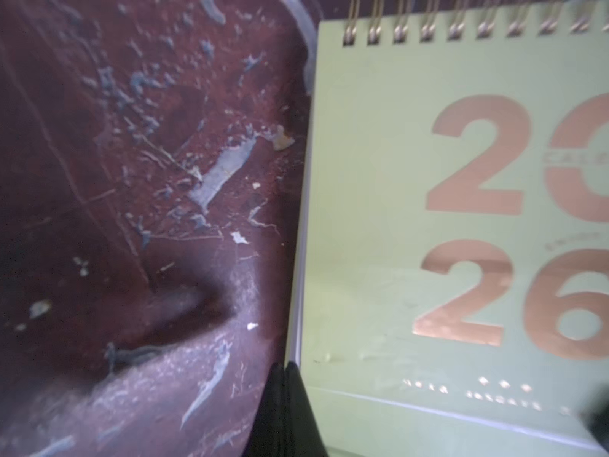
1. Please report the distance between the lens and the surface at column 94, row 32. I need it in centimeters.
Looks like 6.6 cm.
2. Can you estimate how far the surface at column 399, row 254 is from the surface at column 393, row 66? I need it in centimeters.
Close to 5.9 cm.
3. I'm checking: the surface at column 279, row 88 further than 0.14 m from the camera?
no
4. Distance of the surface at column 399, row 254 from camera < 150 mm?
yes
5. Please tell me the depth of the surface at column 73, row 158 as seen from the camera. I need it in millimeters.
Roughly 68 mm.
